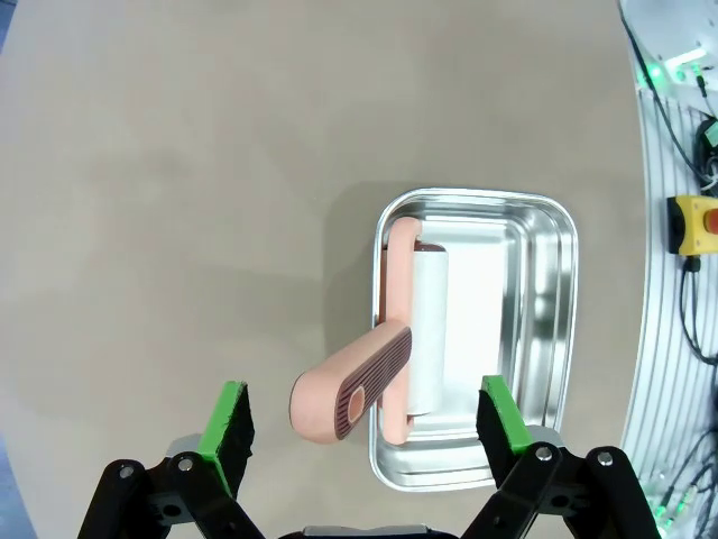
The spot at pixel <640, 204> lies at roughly 11.2 inches from the camera.
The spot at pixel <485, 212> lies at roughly 10.3 inches from the camera.
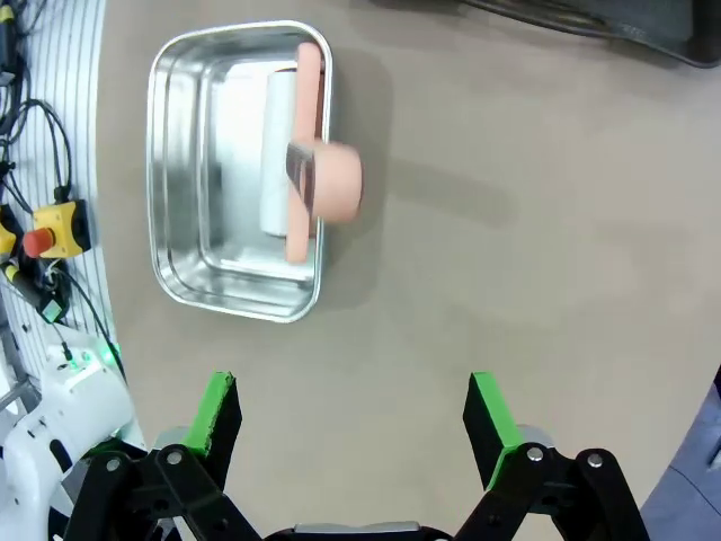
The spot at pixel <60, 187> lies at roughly 18.6 inches from the camera.
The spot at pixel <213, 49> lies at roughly 9.3 inches from the camera.
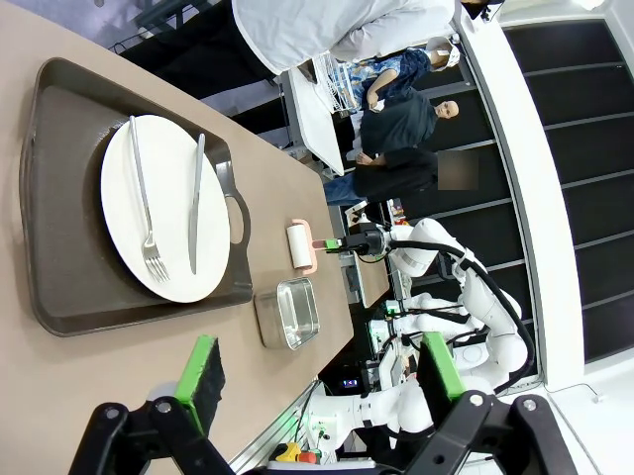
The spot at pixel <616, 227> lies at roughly 105.6 inches from the camera.
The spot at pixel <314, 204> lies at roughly 44.2 inches from the camera.
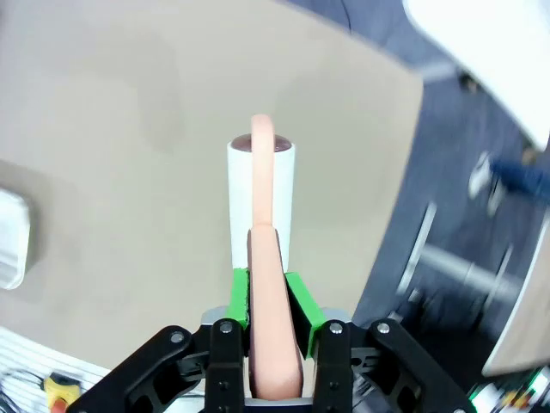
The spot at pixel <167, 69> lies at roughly 13.8 inches from the camera.
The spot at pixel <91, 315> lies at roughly 14.9 inches from the camera.
